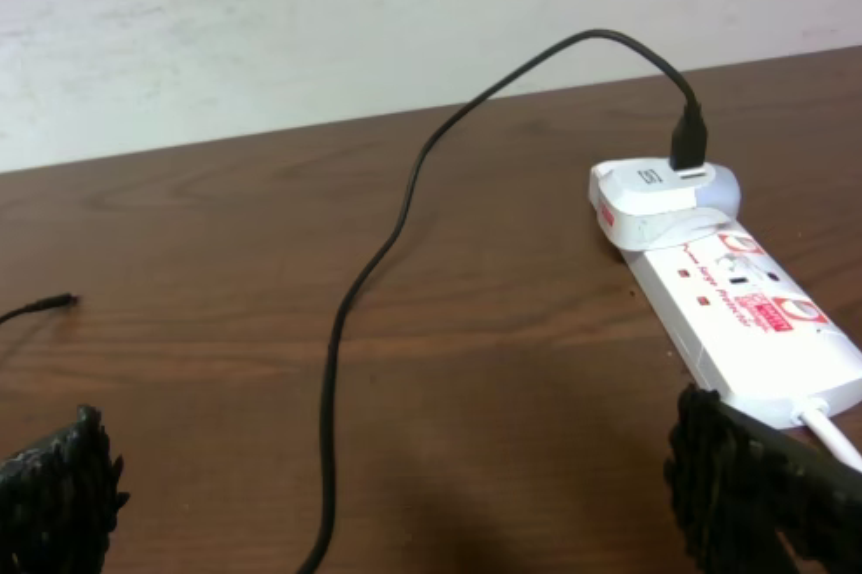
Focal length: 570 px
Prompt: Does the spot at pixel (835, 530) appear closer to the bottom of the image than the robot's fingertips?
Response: Yes.

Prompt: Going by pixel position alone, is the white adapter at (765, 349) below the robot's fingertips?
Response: No.

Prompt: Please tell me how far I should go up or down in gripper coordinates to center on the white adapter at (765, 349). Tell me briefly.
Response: It's 6.9 cm down in the gripper's frame.

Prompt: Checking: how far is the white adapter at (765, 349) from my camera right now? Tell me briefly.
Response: Close to 24.7 cm.

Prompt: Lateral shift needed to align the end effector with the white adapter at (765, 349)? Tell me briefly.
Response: 16.9 cm right, more or less.

